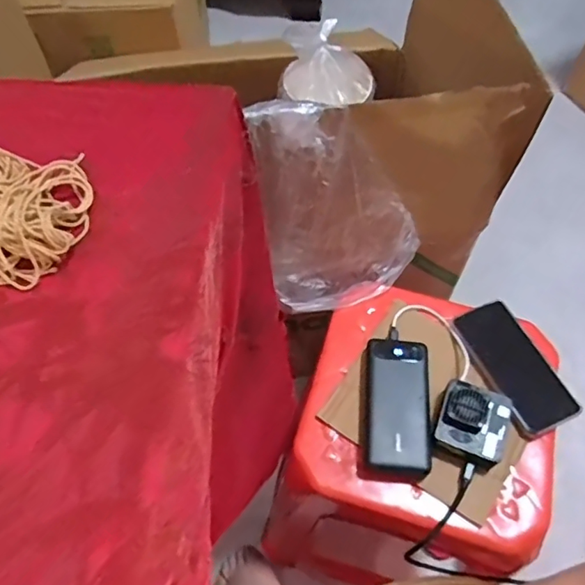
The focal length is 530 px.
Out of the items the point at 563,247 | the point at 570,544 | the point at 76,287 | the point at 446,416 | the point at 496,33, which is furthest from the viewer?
the point at 563,247

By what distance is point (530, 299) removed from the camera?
133.4 centimetres

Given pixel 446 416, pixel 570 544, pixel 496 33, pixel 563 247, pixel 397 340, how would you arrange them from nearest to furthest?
1. pixel 446 416
2. pixel 397 340
3. pixel 496 33
4. pixel 570 544
5. pixel 563 247

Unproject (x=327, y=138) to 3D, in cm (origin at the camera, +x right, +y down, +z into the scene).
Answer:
(4.1, -17.8, 61.3)

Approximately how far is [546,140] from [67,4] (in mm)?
1161

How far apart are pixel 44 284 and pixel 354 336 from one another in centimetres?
44.0

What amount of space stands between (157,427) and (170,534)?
53mm

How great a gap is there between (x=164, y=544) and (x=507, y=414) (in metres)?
0.444

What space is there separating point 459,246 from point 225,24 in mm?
1503

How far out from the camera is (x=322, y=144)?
614 millimetres

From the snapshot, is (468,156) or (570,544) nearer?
(468,156)

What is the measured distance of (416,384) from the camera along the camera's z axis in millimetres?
607

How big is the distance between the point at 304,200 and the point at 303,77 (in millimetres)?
388

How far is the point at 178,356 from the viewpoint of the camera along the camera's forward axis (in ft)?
0.972

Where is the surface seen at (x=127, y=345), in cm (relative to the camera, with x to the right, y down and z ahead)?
(-9.3, 3.0, 29.8)

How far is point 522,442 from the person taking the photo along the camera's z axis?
1.964 feet

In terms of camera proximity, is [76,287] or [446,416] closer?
[76,287]

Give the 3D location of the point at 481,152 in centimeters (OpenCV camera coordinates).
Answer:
(24.5, -18.1, 68.5)

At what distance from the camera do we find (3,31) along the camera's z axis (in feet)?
2.642

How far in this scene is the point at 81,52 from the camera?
1.387m

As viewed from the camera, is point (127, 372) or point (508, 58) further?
point (508, 58)

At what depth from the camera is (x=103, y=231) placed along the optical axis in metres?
0.341

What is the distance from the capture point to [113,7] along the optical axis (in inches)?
45.78
